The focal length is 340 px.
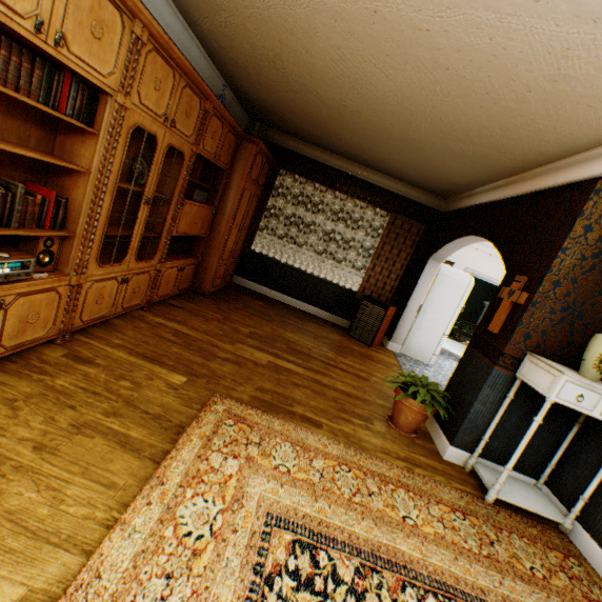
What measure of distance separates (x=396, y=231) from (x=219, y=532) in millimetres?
6289

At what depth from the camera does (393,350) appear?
279 inches

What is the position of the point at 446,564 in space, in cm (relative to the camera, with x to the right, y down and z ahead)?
(93, 168, 209)

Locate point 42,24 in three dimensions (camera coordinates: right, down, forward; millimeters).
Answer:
(-1330, -1421, 1788)

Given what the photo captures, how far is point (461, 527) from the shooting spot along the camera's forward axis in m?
2.48

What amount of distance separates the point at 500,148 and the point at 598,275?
1632 mm

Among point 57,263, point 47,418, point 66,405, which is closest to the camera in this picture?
point 47,418

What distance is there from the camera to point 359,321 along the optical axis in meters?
6.78

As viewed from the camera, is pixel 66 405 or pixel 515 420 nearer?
pixel 66 405

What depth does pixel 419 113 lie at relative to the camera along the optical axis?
3.61 metres

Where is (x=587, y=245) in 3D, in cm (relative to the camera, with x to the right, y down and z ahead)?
(258, -49, 300)

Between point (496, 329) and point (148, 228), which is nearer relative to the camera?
point (496, 329)

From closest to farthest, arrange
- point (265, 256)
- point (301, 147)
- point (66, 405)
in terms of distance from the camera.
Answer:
point (66, 405), point (301, 147), point (265, 256)

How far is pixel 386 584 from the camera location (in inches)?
71.2

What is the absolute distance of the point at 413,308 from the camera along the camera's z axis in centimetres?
691

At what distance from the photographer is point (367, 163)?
6409 millimetres

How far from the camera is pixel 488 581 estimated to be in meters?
2.09

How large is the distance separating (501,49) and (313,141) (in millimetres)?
4520

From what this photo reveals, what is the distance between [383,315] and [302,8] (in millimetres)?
4870

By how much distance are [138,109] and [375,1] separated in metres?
1.91

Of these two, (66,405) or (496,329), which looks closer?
(66,405)

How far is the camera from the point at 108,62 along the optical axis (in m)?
2.29

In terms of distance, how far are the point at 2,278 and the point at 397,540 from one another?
9.84 feet
